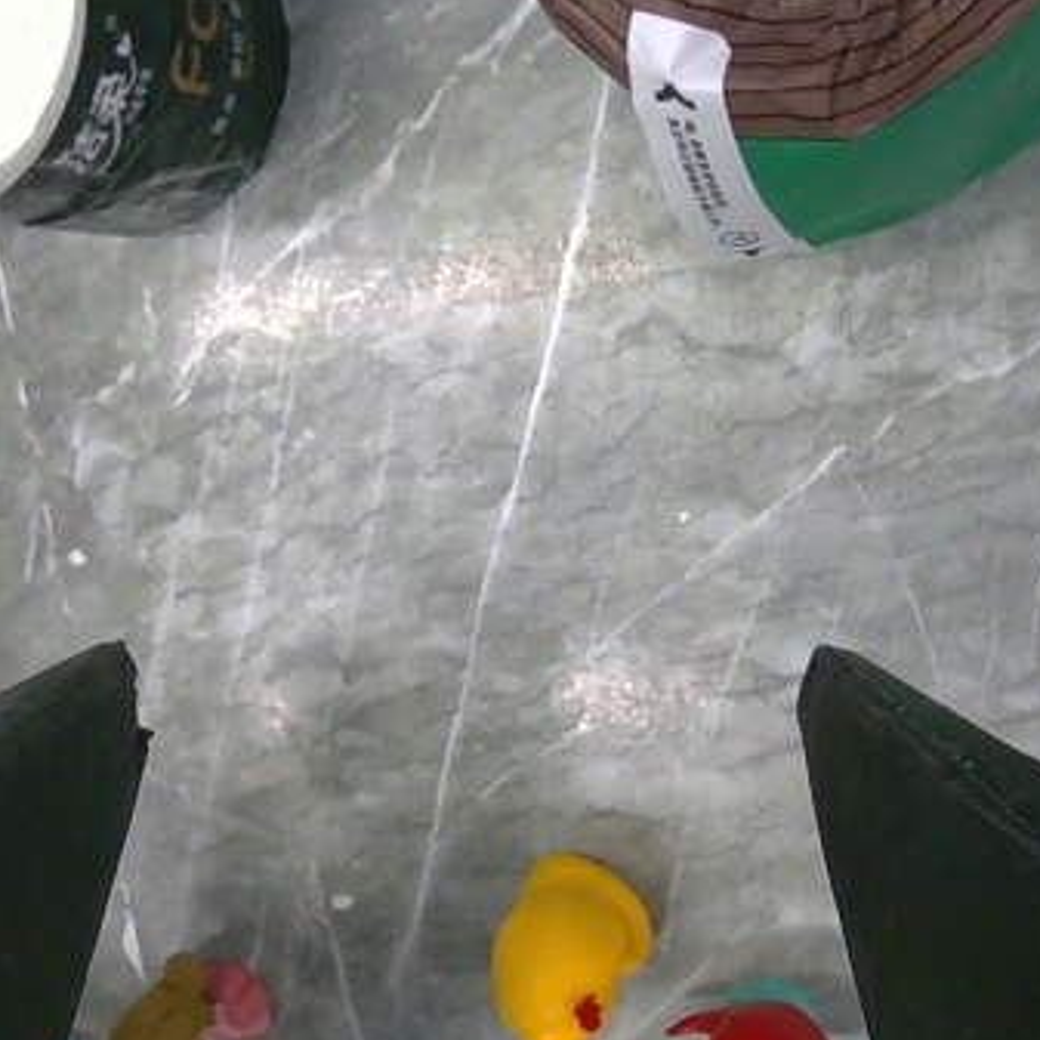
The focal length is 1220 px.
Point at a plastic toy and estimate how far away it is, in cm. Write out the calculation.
Position in the image: (572, 936)
Opposite edges: (512, 1031), (617, 875)
Apparent size = sqrt((617 - 512)^2 + (1031 - 875)^2) = 188 px
Actual size ≈ 5.3 cm
Depth = focal length * actual size / apparent size = 1220 * 5.3 / 188 = 34.4 cm
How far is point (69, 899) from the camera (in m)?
0.125
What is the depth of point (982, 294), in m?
0.304
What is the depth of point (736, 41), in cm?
20.2
